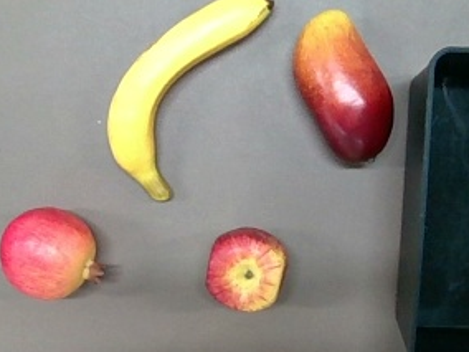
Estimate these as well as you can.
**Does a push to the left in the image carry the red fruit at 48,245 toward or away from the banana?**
away from

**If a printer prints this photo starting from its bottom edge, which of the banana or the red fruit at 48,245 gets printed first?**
the red fruit

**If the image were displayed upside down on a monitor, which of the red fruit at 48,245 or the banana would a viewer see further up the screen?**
the red fruit

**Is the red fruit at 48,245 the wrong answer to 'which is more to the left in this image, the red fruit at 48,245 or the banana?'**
no

